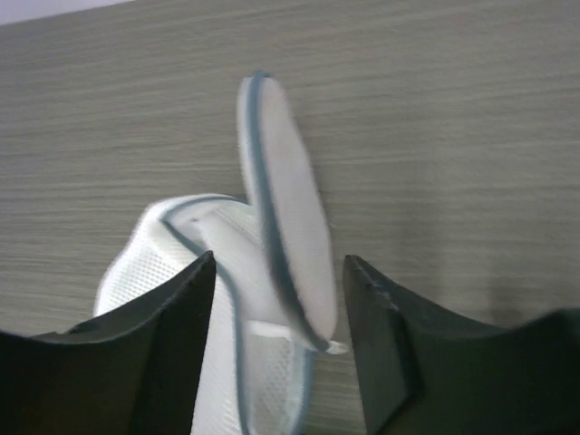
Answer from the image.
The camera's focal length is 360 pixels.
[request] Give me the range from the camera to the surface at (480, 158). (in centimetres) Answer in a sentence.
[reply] Measured from the camera, the surface at (480, 158) is 26.8 centimetres away.
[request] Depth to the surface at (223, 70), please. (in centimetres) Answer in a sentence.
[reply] The surface at (223, 70) has a depth from the camera of 35.5 centimetres.
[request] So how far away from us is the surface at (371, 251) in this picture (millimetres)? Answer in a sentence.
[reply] The distance from the camera to the surface at (371, 251) is 277 millimetres.
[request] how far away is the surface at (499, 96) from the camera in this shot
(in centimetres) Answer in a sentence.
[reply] From where the picture was taken, the surface at (499, 96) is about 27.4 centimetres away.
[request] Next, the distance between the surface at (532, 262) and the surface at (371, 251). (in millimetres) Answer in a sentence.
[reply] Between the surface at (532, 262) and the surface at (371, 251), the distance is 110 millimetres.
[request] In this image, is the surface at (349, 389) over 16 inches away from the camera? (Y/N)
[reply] N
